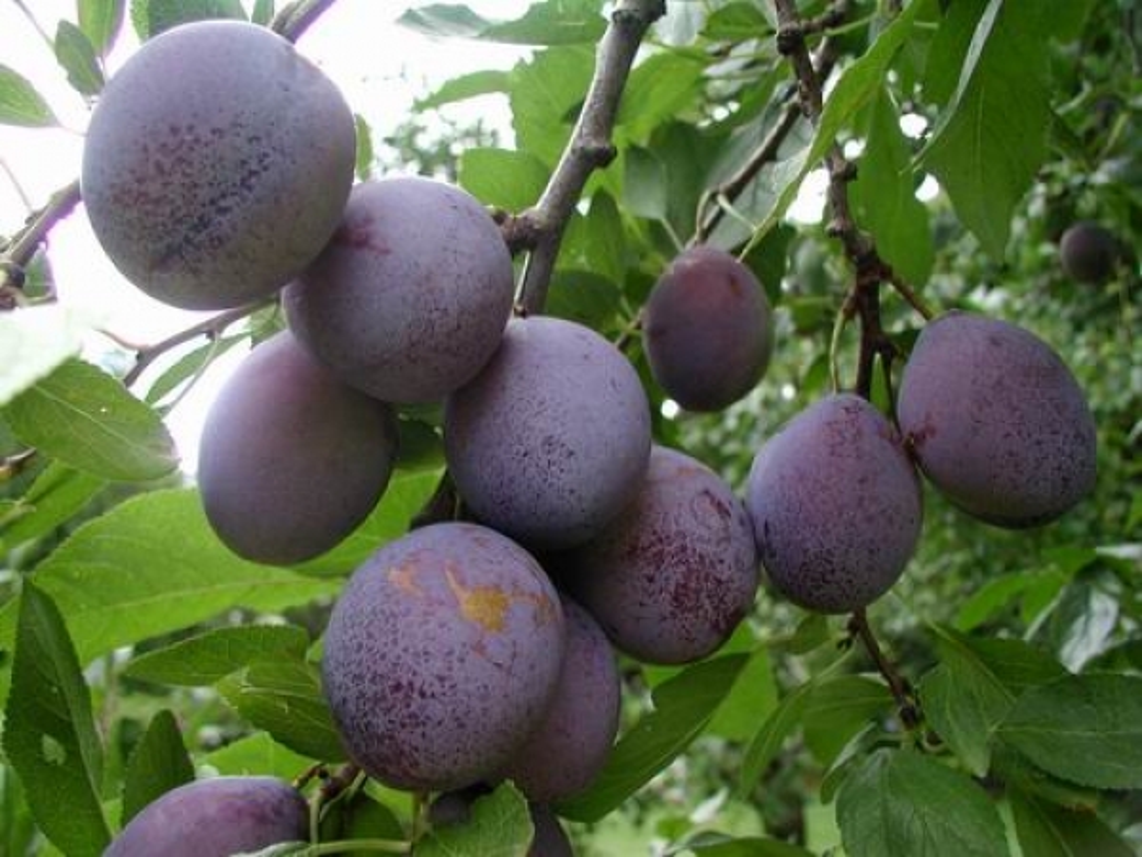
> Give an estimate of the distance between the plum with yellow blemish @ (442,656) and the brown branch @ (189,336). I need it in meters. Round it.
Straight line: 0.08 meters.
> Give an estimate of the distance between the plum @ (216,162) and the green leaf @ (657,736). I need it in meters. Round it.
Straight line: 0.17 meters.
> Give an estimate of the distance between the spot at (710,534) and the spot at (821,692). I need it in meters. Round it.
Straight line: 0.10 meters.
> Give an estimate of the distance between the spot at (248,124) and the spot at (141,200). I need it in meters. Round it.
Straight line: 0.02 meters.
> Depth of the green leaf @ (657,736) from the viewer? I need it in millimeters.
Roughly 396 millimeters from the viewpoint.
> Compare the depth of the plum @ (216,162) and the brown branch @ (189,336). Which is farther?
My answer is the brown branch.
